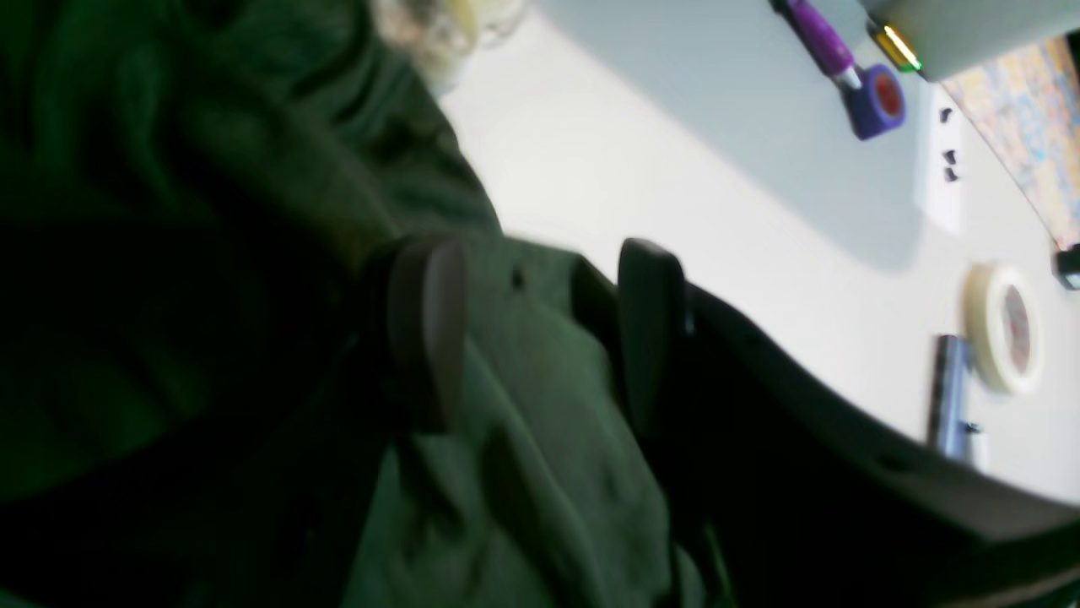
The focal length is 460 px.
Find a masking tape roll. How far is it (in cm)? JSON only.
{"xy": [1003, 338], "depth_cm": 38.1}
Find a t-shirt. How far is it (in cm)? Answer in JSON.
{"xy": [253, 169], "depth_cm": 14.2}
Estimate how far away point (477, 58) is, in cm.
21.3
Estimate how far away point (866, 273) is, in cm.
33.3
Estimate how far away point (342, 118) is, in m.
0.162
